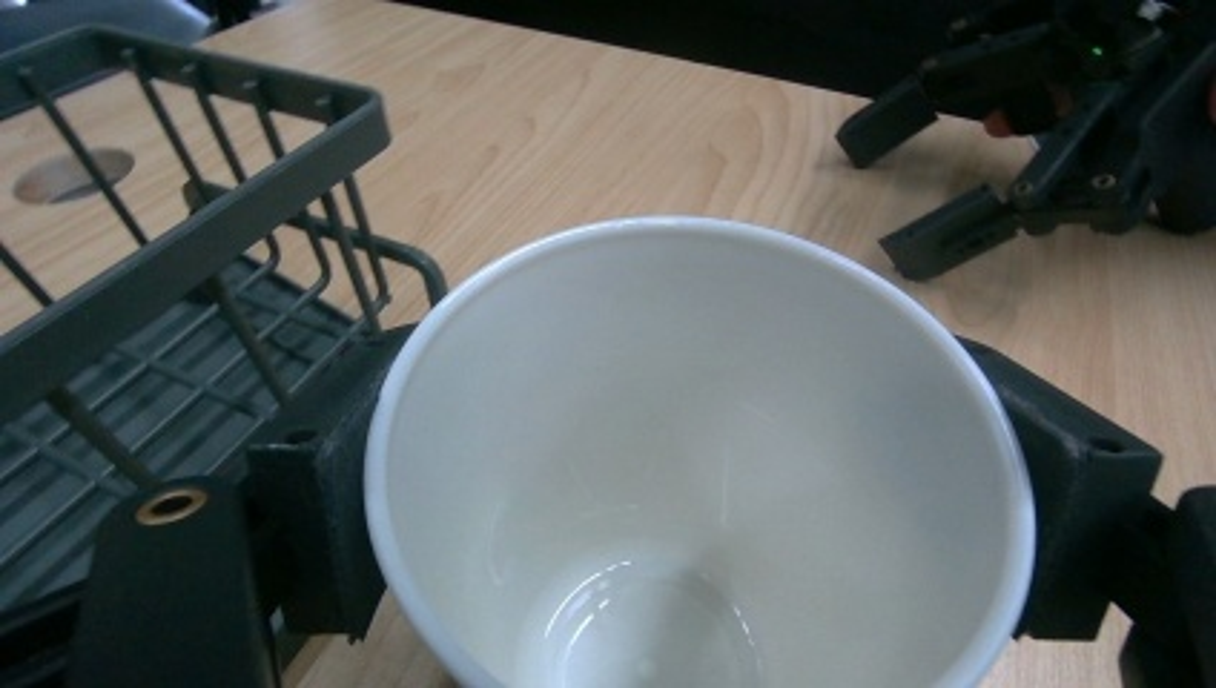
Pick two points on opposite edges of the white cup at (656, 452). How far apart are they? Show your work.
Actual size ≈ 7.4 cm
Endpoints: (368, 452), (1022, 452)
Size in pixels = 1022 - 368 = 654 px
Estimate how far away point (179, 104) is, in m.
0.345
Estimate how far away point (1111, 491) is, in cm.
6.6
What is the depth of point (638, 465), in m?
0.114
